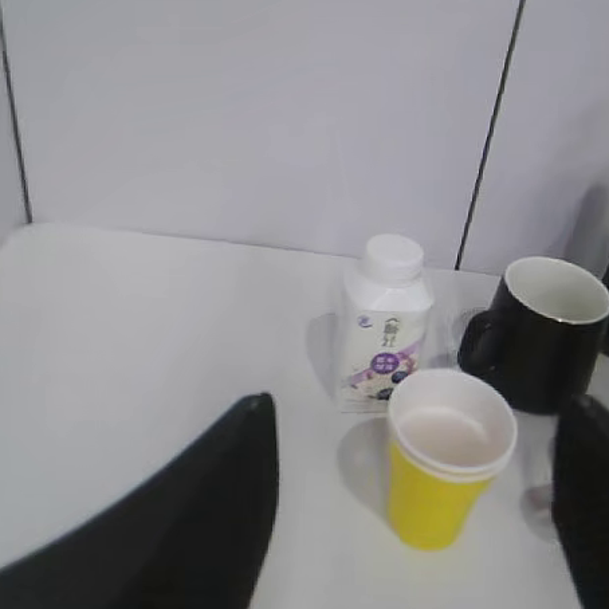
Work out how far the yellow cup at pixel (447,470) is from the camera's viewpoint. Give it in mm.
That's 335 mm.
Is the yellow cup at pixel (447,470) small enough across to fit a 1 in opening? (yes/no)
No.
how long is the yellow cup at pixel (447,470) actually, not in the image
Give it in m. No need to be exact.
It's 0.10 m long.
